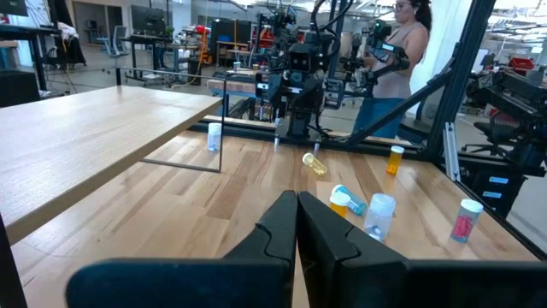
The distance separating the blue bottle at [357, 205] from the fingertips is 375 mm.
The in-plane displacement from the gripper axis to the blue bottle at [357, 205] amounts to 125 mm to the right and 177 mm down.
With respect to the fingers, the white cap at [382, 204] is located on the right.
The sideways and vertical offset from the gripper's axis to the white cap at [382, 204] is 135 mm to the right and 134 mm down.
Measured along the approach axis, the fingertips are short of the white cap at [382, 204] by 236 mm.
